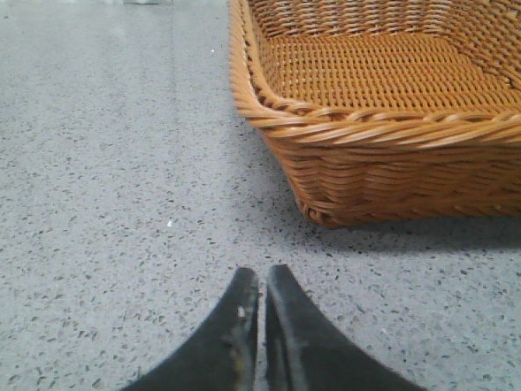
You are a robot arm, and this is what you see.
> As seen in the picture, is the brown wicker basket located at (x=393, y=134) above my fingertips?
Yes.
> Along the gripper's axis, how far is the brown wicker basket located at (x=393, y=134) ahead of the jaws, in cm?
4.7 centimetres.
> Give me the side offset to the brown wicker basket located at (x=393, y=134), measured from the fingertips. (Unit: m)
Right 0.046 metres.
